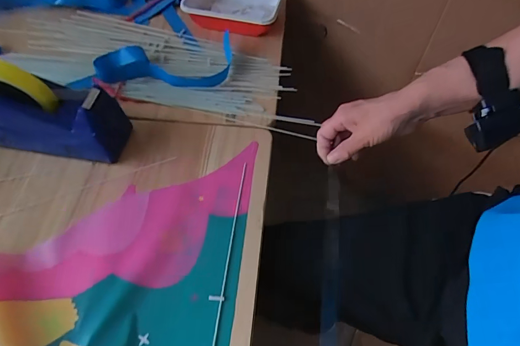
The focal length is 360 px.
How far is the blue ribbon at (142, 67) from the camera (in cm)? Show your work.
Opposite edges: (93, 76), (233, 58)
True size ≈ 22.4 cm
Size in the image = √((233 − 93)² + (76 − 58)²) = 141 px
Depth = focal length × true size / size in the image = 360 × 22.4 / 141 = 57.2 cm
